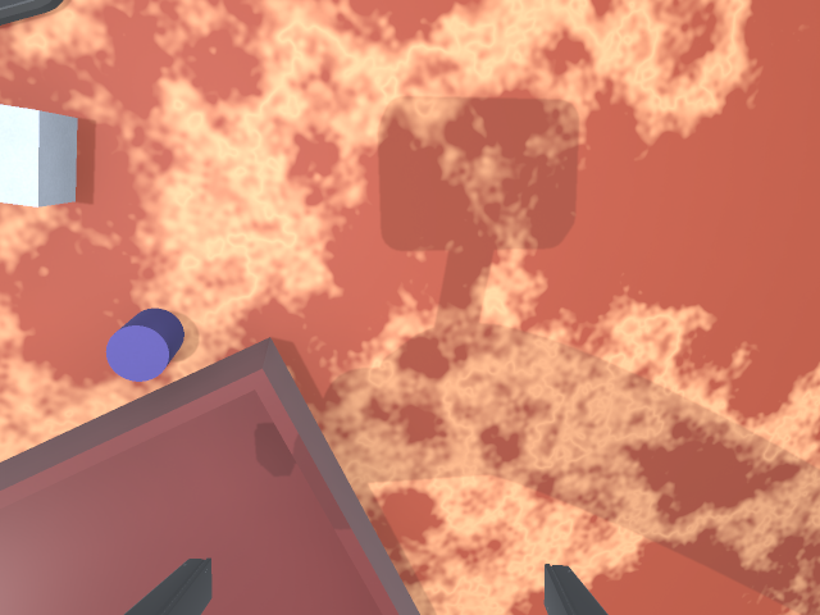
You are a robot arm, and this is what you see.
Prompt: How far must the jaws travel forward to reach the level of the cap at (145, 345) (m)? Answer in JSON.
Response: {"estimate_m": 0.032}

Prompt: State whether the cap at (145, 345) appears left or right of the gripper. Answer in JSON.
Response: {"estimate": "left"}

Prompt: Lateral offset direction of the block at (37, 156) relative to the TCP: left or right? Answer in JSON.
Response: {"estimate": "left"}

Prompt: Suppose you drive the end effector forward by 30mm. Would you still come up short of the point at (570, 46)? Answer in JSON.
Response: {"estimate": true}

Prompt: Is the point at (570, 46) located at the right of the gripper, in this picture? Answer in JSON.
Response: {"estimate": true}

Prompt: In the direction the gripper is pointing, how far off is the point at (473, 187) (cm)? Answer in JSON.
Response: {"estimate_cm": 6.2}

